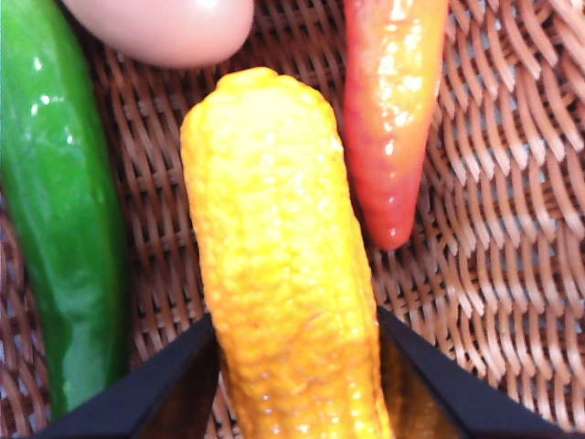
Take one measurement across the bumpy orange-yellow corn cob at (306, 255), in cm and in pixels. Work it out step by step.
Physical size ~ 4.2 cm
Edges: (202, 274), (363, 245)
Apparent size = sqrt((363 - 202)**2 + (274 - 245)**2) = 164 px
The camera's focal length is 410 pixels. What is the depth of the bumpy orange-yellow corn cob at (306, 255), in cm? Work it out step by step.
Depth = focal length * physical size / apparent size = 410 * 4.2 / 164 = 10.5 cm
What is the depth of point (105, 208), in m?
0.123
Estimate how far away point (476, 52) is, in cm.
12.1
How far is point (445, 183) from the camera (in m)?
0.141
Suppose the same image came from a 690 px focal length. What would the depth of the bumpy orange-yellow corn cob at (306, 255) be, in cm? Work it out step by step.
Depth = focal length * physical size / apparent size = 690 * 4.2 / 164 = 17.7 cm
